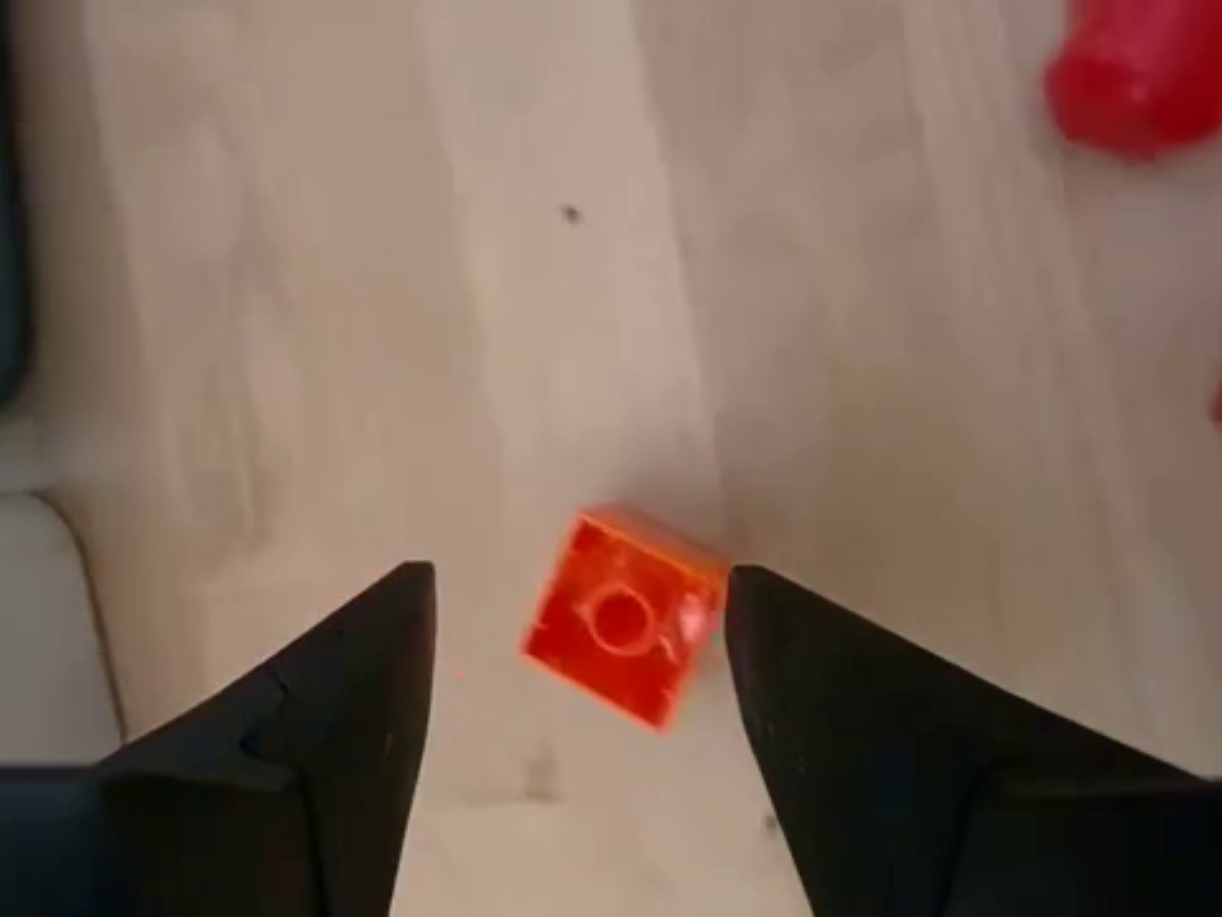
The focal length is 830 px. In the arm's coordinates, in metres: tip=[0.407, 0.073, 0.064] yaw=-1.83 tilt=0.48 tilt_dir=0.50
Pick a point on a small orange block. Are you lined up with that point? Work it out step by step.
Small orange block: at (622, 615)
Going straight down, the gripper lands at: (654, 567)
Gap right in the image ~ -0.006 m
Gap up in the image ~ -0.010 m
Image right, in the arm's axes = (cos(yaw), sin(yaw)) = (cos(-1.83), sin(-1.83)) = (-0.256, -0.967)
Image up, in the arm's axes = (-sin(yaw), cos(yaw)) = (0.967, -0.256)
Move = gap right * image right + gap up * image up = -0.006 * (-0.256, -0.967) + (-0.010) * (0.967, -0.256) = (-0.008, 0.008) m
Goal = tip + move = (0.407, 0.073) + (-0.008, 0.008) = (0.399, 0.081) m
Length of the move = sqrt((-0.008)**2 + 0.008**2) = 0.011 m
Lined up (within 0.02 m)? 0.011 < 0.02, so yes
